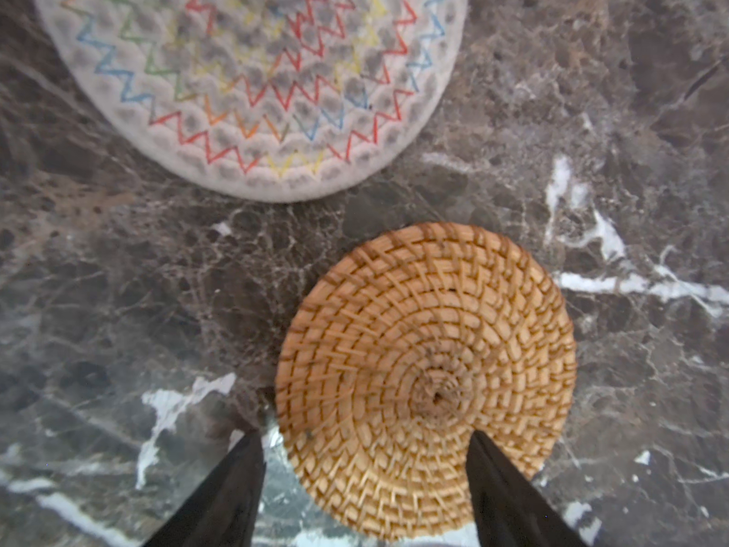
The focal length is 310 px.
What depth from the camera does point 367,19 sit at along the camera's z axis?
8.1 cm

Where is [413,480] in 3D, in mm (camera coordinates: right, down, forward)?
(17, 69, 109)

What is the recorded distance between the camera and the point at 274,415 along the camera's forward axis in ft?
0.33

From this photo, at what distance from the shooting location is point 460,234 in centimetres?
9.8

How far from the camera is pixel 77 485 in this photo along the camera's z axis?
0.309ft

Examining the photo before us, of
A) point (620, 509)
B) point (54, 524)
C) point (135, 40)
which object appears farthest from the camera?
point (620, 509)

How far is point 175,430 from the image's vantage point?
97 millimetres

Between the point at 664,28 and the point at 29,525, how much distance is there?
25.1 centimetres

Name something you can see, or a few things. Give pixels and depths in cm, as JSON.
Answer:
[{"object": "tan rattan coaster", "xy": [429, 360], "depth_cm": 10.3}, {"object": "white woven coaster", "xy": [258, 85], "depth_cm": 8.0}]

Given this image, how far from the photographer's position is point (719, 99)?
0.11 meters

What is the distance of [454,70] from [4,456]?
0.562 feet

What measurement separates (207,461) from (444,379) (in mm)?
82

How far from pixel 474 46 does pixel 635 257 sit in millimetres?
92

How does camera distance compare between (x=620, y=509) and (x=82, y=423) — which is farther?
(x=620, y=509)

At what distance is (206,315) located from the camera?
9.3cm

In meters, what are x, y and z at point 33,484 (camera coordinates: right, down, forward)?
(-0.100, 0.060, 0.092)

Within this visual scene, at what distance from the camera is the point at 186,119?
0.08 metres

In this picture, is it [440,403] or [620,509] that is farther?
[620,509]
